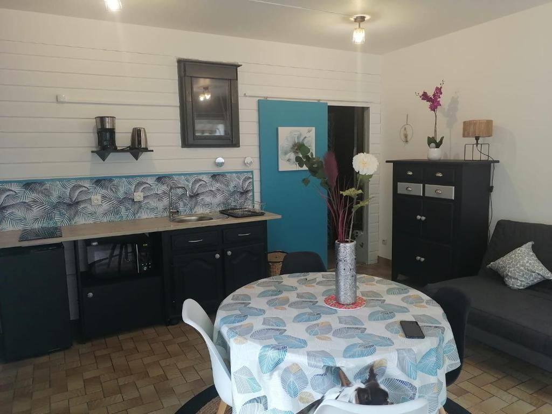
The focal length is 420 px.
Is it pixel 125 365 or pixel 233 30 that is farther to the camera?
pixel 233 30

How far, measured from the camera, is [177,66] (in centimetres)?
405

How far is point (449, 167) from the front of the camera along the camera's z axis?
3861 mm

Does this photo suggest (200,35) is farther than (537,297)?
Yes

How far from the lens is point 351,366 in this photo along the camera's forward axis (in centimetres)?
158

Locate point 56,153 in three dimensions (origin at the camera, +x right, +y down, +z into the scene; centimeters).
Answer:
(-189, -46, 363)

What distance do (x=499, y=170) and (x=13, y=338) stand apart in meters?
4.33

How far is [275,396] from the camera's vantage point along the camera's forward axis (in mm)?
1643

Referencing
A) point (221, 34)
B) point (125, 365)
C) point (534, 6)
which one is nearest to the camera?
point (125, 365)

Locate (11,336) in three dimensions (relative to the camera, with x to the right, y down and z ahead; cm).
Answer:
(-190, 93, 302)

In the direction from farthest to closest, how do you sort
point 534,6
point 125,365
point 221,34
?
point 221,34, point 534,6, point 125,365

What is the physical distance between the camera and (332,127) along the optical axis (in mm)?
5895

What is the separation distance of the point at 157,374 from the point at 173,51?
113 inches

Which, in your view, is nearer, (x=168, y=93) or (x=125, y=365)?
(x=125, y=365)

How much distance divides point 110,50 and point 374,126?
10.4 feet

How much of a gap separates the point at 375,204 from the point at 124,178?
3124 mm

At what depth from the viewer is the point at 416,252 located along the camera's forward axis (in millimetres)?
4305

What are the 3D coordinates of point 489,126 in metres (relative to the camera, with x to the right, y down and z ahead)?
(1.94, -0.73, 3.83)

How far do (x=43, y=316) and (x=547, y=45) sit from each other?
4.55m

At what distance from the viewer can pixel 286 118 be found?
183 inches

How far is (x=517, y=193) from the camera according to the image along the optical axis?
3.85m

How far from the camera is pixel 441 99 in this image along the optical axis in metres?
4.53

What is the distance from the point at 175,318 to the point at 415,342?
8.28 ft
